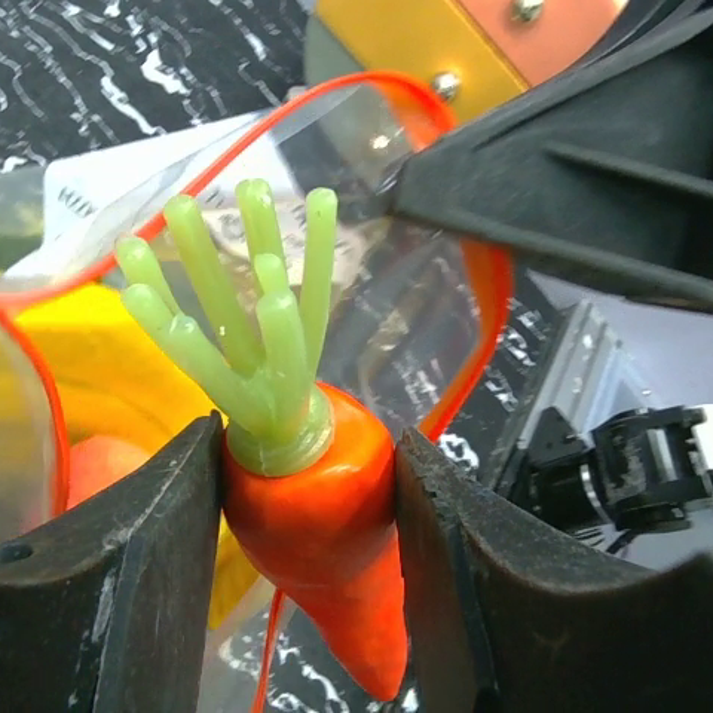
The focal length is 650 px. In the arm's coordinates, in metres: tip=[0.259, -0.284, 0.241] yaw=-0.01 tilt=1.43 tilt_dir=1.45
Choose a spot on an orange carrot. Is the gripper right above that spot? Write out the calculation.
Orange carrot: pixel (312, 516)
Spot straight below the gripper: (308, 443)
Offset right in the image ≈ -0.007 m
Offset up in the image ≈ -0.021 m
Image right, in the arm's axes = (cos(yaw), sin(yaw)) = (cos(-0.01), sin(-0.01)) = (1.000, -0.010)
Image up, in the arm's axes = (-sin(yaw), cos(yaw)) = (0.010, 1.000)
Move = offset right × image right + offset up × image up = -0.007 × (1.000, -0.010) + (-0.021) × (0.010, 1.000) = (-0.007, -0.021) m
Target = tip + move = (0.259, -0.284) + (-0.007, -0.021) = (0.252, -0.305) m
Length of the move = √((-0.007)² + (-0.021)²) = 0.022 m
Lined up (within 0.02 m)? 0.022 ≥ 0.02, so no
